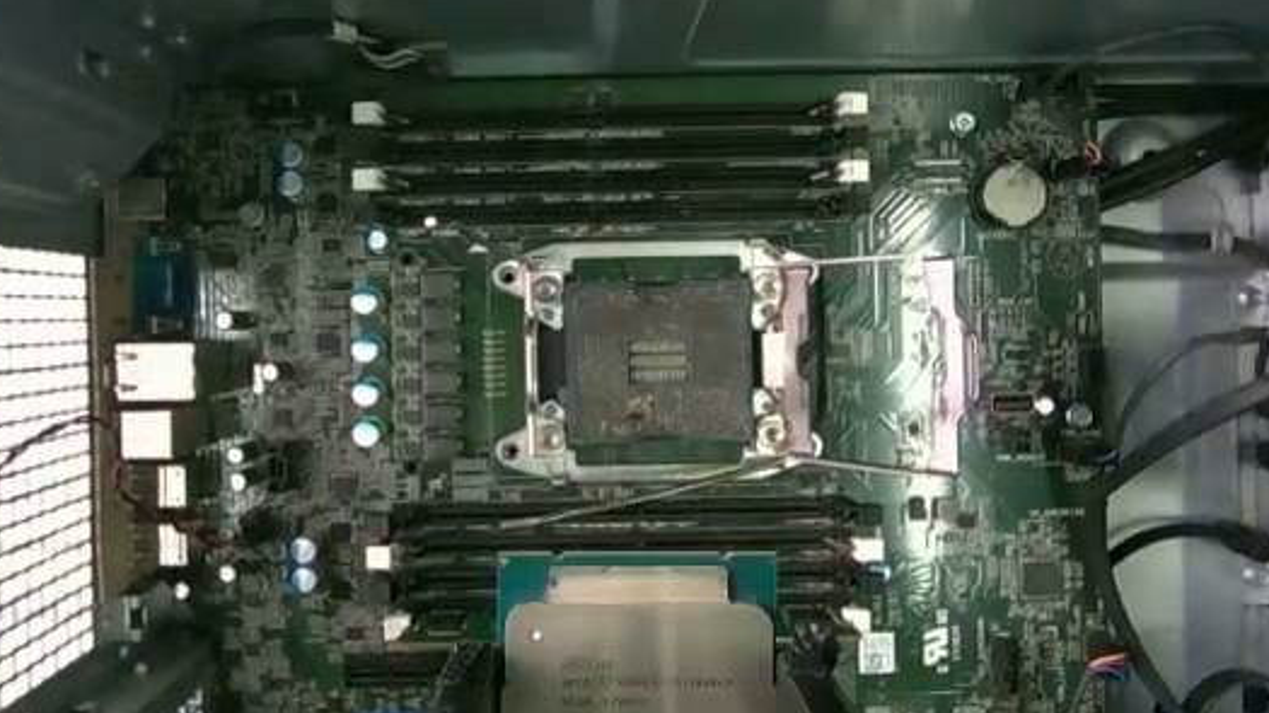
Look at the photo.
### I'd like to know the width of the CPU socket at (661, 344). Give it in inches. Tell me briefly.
A grasp on the CPU socket at (661, 344) requires a jaw opening of about 3.4 inches.

